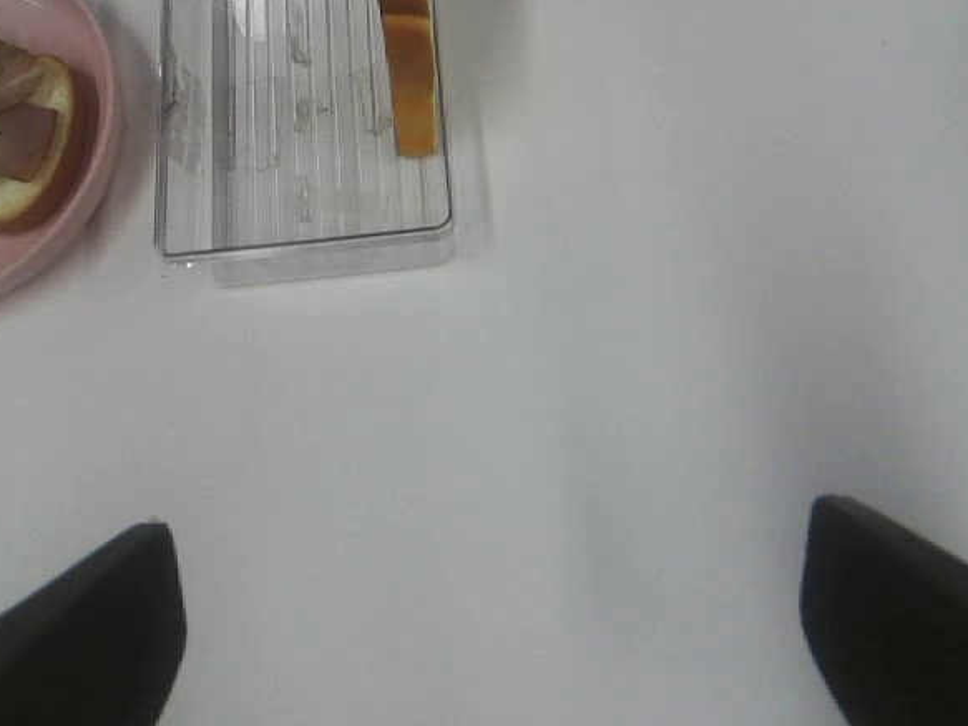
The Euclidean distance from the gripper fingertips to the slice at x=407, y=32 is 10.6 in.
